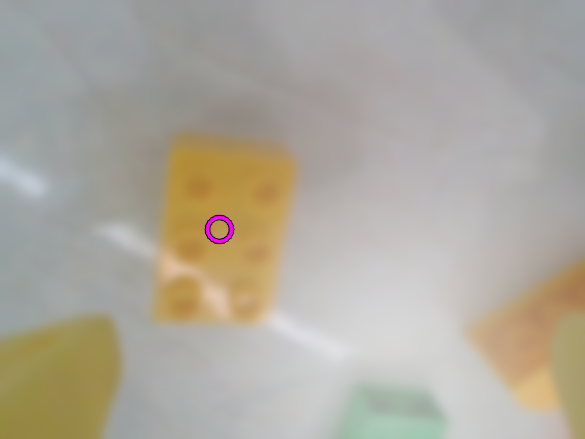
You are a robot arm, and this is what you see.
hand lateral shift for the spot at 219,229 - Left by 29mm
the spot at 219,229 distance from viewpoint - 126mm
